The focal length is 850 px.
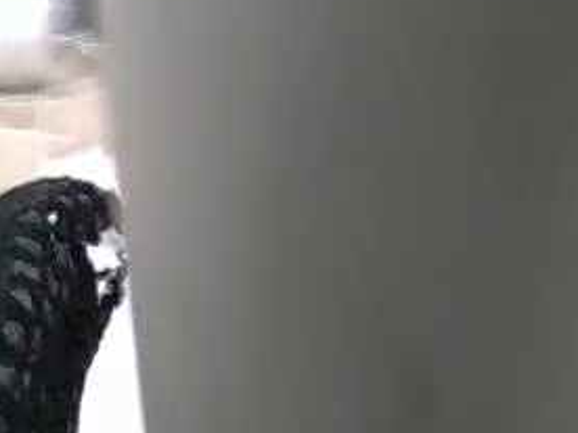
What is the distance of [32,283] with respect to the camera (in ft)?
0.230

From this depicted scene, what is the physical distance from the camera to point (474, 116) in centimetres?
4.9

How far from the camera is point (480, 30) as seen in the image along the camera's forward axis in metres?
0.046

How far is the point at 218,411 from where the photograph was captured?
5.7 centimetres

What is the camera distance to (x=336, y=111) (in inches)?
1.95

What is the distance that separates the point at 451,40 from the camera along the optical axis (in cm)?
4.7

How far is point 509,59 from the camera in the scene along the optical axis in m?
0.047

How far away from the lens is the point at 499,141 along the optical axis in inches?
1.94

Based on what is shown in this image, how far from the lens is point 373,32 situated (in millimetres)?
47
